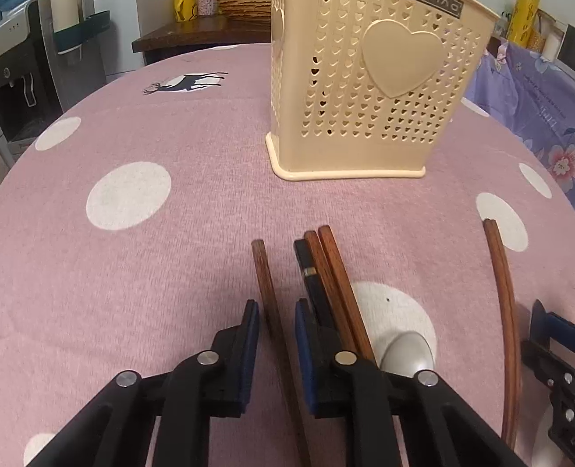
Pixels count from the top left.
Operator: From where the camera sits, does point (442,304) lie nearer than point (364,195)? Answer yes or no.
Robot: yes
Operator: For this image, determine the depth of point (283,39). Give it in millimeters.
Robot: 114 millimetres
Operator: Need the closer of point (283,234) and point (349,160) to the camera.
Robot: point (283,234)
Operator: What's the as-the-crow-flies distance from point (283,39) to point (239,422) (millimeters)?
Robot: 186 millimetres
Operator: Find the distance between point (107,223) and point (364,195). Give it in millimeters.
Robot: 180 millimetres
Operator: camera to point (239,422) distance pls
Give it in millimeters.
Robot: 96 millimetres
